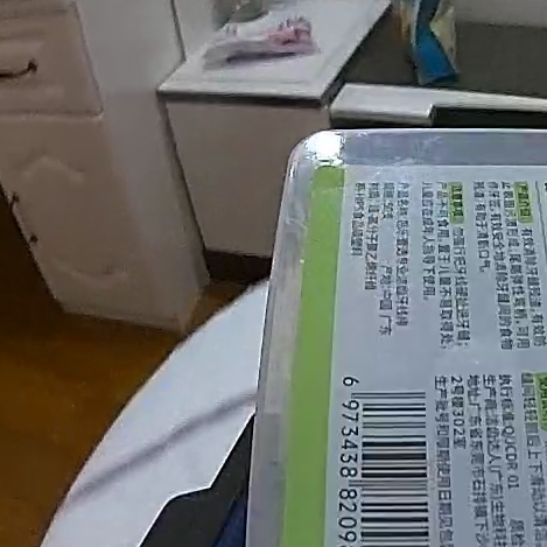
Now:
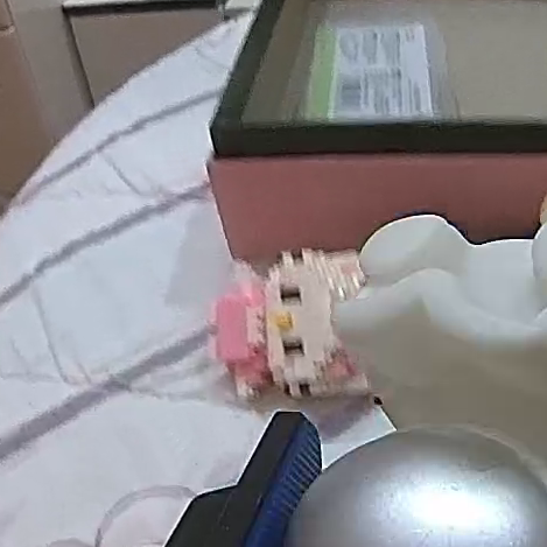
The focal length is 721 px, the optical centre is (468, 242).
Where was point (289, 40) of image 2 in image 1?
hidden
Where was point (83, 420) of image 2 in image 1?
out of view
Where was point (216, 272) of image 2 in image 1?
out of view
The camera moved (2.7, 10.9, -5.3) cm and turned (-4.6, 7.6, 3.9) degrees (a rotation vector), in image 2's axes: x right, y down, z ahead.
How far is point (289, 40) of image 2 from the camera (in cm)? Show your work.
Same point in image 1: hidden, so can't triangulate
Depth by eye ≈ 33.0 cm
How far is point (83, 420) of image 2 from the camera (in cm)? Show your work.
Same point in image 1: out of view, so can't triangulate
Depth by eye ≈ 20.2 cm
